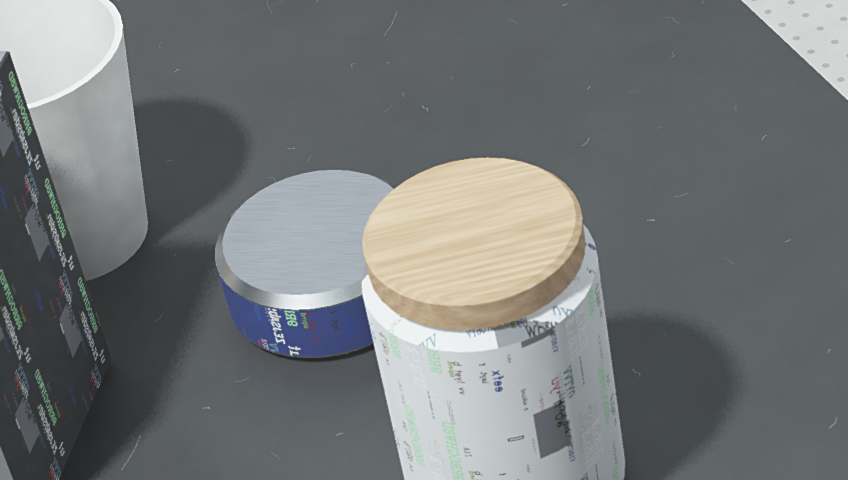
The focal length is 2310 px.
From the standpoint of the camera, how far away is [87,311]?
3.051 ft

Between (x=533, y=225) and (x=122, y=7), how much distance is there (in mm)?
428

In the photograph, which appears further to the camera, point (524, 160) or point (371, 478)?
point (524, 160)

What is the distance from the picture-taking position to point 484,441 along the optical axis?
797 millimetres

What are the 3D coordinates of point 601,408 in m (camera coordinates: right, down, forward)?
(0.063, 0.059, 0.817)

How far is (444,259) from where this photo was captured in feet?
2.544

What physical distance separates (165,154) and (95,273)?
3.29 inches

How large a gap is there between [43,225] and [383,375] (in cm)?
15.9

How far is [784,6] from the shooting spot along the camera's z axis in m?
2.659

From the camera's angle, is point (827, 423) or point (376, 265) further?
point (827, 423)

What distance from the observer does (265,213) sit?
3.140 feet

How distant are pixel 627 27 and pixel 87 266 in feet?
0.906

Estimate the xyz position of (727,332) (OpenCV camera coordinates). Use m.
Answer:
(0.120, 0.037, 0.914)

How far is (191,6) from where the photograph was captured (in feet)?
3.747

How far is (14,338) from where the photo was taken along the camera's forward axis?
86.4 centimetres

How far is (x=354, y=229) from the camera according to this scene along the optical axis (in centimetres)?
94.1
